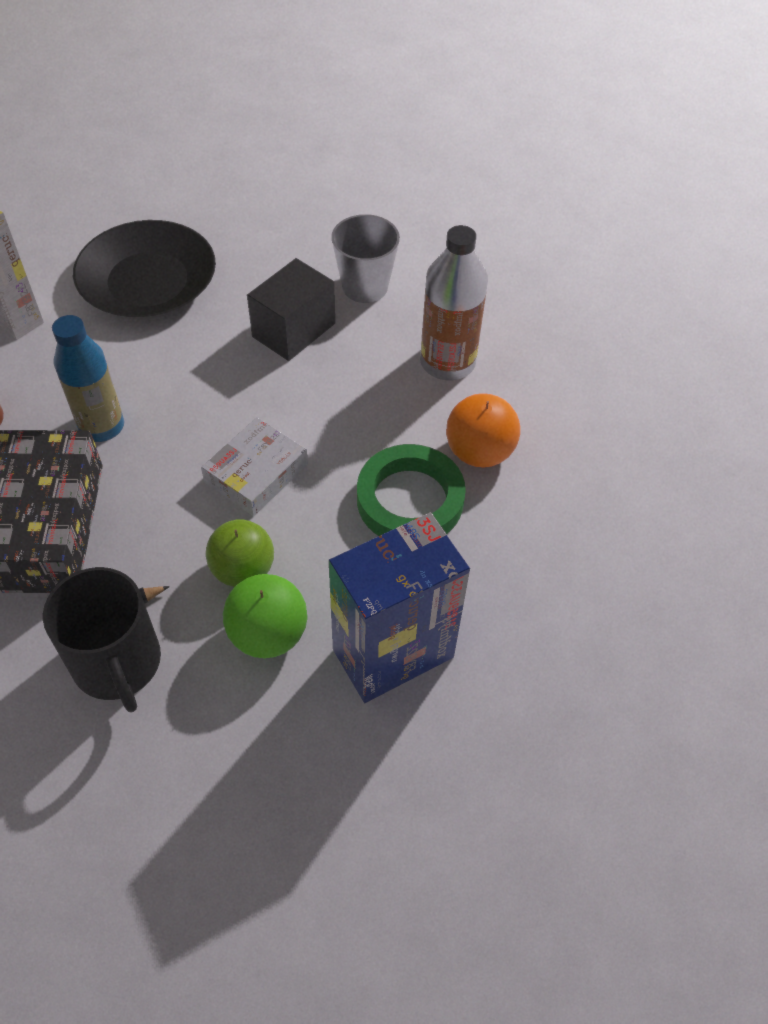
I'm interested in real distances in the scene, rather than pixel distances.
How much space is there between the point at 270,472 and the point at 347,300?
289 mm

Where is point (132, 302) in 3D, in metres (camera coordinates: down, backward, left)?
(-0.249, -1.171, 0.299)

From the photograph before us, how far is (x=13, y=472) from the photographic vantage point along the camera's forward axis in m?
0.96

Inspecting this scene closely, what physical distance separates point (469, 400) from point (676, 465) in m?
0.24

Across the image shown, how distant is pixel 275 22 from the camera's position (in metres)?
1.52

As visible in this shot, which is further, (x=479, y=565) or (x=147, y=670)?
(x=479, y=565)

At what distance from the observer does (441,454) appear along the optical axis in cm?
102.8

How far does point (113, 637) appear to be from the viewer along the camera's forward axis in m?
0.92

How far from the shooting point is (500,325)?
116.8 cm

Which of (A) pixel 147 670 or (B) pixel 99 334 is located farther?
(B) pixel 99 334

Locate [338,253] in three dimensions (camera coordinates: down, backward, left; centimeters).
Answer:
(-29.6, -112.6, 5.2)

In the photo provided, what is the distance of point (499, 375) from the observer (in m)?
1.12

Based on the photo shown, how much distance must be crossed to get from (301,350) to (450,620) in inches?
16.87

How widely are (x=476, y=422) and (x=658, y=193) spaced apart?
0.53 metres

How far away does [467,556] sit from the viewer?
98.7cm

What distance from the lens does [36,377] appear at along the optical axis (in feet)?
3.63
